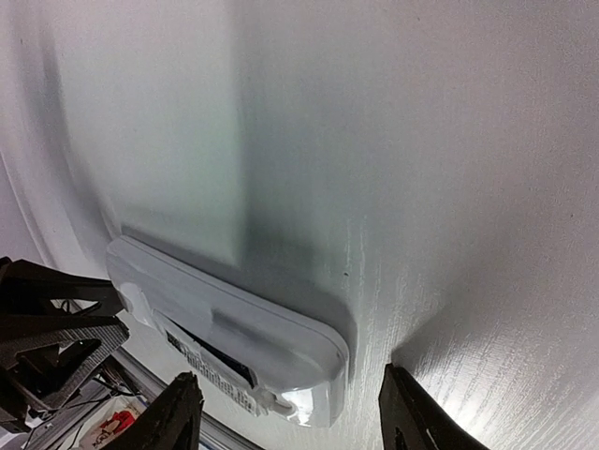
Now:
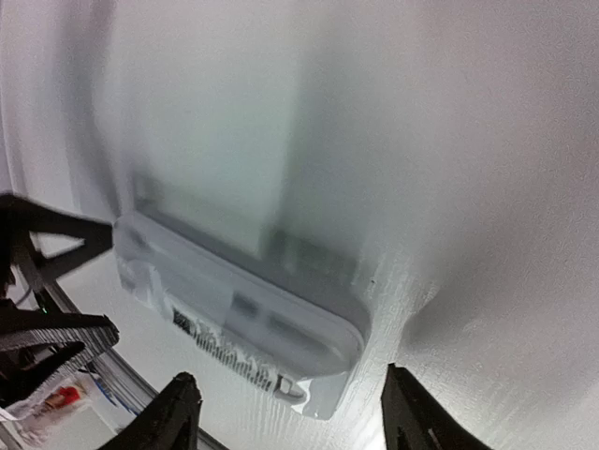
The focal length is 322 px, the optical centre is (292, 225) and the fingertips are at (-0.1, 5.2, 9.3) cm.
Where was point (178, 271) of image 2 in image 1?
[159, 290]
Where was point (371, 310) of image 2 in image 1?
[350, 305]
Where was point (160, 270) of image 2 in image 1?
[145, 291]
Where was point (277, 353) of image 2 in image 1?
[256, 366]
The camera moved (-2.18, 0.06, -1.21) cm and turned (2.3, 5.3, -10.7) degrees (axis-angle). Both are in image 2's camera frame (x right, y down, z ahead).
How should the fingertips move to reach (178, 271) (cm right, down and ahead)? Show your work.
In image 1: (159, 290)
Lens distortion: too large to triangulate
Depth by eye ≈ 12.6 cm
Right of the camera ≈ -4.7 cm
Down from the camera ≈ 1.9 cm
From the fingertips = (right, down, depth) − fingertips = (-4.7, 1.9, 12.6) − (-0.1, 5.2, 9.3) = (-4.6, -3.3, 3.3) cm
Would closing now pinch that exact spot? no
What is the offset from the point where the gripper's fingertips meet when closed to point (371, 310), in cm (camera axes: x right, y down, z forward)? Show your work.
In image 1: (350, 305)
Lens distortion: small
Without the rotation = (350, 305) rotated by (-2.3, -5.3, 10.7) degrees = (303, 325)
Disparity in x = 303 − 371 = -68 px
Pixels from centre = 303 − 292 = 11 px
Depth = (focal length × move right − pixels from centre × move ahead) ÷ disparity = (322 × (-2.18) − 11 × (-1.21)) ÷ (-68) = (-701.96 − (-13.31)) ÷ (-68) = -688.65 ÷ (-68) = 10.1 cm
Right of the camera ≈ 2.6 cm
Down from the camera ≈ 2.8 cm
From the fingertips = (right, down, depth) − fingertips = (2.6, 2.8, 10.1) − (-0.1, 5.2, 9.3) = (2.7, -2.4, 0.8) cm
Would closing now pinch that exact spot? no
